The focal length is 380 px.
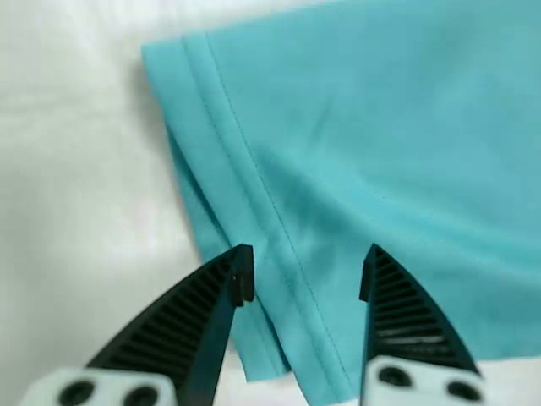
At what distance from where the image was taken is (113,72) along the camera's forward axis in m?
0.125

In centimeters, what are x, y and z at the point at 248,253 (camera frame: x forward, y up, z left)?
(12.8, -1.7, 0.7)

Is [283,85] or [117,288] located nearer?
[283,85]

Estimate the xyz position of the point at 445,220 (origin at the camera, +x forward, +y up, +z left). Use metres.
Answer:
(0.142, -0.006, -0.065)

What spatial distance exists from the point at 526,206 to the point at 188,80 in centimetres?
12.9

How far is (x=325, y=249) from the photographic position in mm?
142

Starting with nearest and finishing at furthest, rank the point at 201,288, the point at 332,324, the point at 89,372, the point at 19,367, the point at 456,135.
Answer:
the point at 89,372 < the point at 201,288 < the point at 456,135 < the point at 332,324 < the point at 19,367

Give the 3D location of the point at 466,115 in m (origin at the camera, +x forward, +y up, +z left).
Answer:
(0.130, 0.030, -0.067)

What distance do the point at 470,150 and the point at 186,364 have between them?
116 mm

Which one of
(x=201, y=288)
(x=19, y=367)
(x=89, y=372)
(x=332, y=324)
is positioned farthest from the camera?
(x=19, y=367)

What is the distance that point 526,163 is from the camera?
136 mm

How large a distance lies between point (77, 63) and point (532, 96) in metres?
0.150

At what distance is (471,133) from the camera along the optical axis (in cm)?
13.3

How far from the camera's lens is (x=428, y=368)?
0.251ft

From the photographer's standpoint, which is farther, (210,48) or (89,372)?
(210,48)

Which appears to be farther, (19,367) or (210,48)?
(19,367)

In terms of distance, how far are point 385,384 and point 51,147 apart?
12.9 cm

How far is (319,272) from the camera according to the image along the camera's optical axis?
5.71 inches

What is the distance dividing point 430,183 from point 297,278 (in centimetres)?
6.0

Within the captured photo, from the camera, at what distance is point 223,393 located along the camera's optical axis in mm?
181

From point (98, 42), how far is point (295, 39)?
0.062 metres

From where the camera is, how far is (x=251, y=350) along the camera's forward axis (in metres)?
0.162

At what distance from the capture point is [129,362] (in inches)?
3.19
